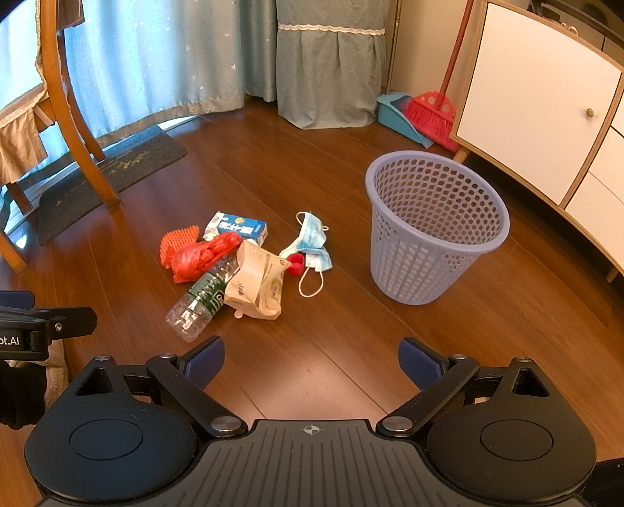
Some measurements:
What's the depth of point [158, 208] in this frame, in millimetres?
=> around 760 millimetres
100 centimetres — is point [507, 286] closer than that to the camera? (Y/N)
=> Y
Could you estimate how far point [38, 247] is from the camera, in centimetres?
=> around 73.3 centimetres
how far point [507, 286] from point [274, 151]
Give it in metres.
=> around 0.777 metres
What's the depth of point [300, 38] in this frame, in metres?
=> around 0.701 metres
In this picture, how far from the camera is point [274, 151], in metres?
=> around 0.873 metres
